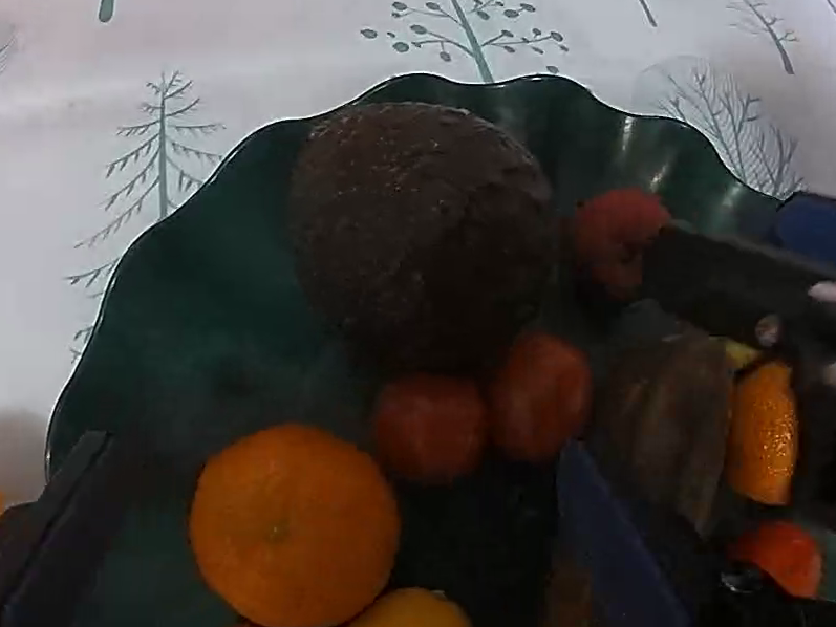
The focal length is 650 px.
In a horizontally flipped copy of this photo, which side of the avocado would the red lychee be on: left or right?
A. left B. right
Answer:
A. left
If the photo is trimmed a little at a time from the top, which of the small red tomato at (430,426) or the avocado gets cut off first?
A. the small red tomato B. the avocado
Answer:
B. the avocado
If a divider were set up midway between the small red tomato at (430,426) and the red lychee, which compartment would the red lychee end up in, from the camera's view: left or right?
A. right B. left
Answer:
A. right
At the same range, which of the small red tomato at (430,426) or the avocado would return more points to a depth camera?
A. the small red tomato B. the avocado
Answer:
B. the avocado
